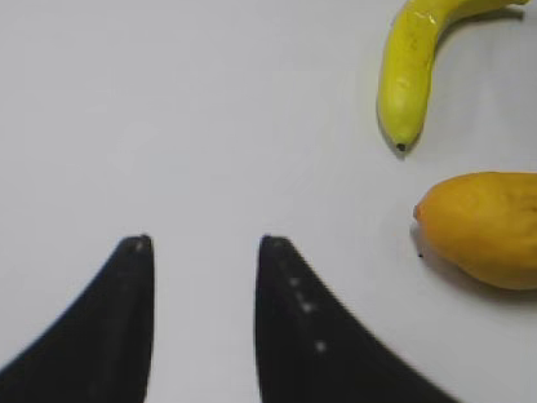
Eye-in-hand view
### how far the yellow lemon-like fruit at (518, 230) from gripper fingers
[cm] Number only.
23.2

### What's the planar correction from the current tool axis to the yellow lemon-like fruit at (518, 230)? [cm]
right 14.8, down 8.2

